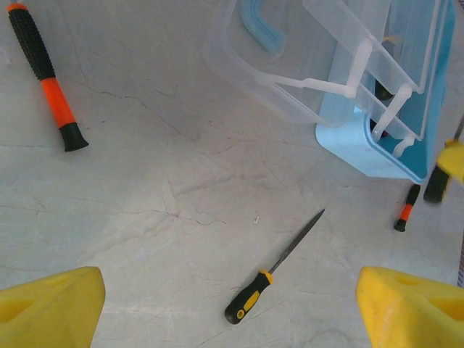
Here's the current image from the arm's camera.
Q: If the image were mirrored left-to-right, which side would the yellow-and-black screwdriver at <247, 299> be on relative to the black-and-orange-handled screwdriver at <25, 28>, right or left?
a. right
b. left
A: b.
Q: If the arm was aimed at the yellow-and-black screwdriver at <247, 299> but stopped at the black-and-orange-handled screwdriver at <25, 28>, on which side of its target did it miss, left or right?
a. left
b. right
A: a.
